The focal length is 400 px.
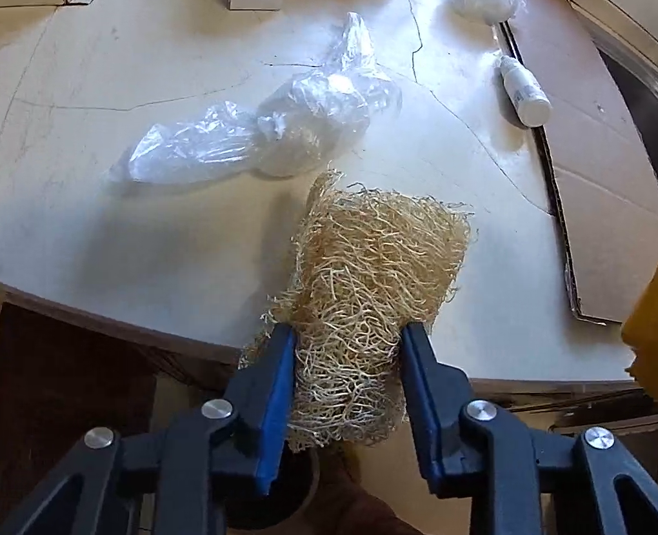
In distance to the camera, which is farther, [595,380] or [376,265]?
[595,380]

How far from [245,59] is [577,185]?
22.3 centimetres

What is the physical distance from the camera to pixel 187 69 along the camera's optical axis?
185 millimetres

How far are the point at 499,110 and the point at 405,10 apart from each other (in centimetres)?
11.2

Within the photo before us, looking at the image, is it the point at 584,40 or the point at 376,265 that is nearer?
the point at 376,265

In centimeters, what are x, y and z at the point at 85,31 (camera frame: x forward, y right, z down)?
(17.7, -15.1, -13.9)

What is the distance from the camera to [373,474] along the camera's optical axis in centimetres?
84.4

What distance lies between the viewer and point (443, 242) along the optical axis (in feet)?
0.404

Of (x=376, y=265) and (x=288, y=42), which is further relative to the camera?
(x=288, y=42)

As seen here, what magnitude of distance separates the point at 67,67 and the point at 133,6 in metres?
0.066

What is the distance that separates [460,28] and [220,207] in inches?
10.04

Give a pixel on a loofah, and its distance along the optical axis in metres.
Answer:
(377, 277), 0.115 metres

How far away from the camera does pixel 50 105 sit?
15.6cm

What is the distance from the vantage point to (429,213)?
12.2cm

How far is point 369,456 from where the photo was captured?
2.805 feet

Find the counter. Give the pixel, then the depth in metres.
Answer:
[138,77], 0.175 metres

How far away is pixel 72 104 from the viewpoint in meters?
0.160

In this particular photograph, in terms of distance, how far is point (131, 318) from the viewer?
0.137 metres

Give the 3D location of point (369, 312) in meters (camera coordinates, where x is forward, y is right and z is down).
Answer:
(0.114, 0.012, 0.013)
